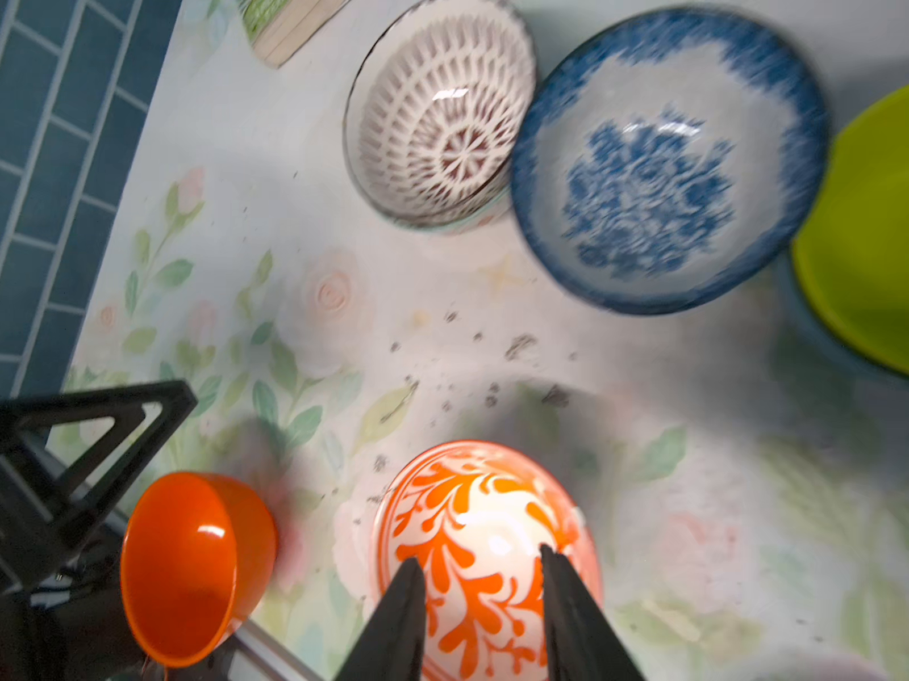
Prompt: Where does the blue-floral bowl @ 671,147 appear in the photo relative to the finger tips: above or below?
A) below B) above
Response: B

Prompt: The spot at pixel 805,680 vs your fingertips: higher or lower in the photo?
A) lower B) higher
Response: A

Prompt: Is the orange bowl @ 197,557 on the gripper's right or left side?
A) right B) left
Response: B

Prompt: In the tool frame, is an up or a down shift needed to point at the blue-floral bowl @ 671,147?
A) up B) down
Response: A

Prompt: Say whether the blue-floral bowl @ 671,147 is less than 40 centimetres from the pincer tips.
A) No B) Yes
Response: B

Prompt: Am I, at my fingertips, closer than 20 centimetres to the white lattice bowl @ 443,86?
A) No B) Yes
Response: A

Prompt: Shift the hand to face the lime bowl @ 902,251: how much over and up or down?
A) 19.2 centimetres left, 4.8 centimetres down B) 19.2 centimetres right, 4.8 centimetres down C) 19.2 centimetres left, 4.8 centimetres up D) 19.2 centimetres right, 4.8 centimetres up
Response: D

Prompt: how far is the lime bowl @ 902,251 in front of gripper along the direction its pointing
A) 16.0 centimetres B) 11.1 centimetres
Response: B

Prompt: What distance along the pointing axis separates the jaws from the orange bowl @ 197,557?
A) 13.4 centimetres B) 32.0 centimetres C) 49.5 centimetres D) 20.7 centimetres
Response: A

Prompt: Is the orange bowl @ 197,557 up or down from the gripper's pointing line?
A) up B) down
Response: B

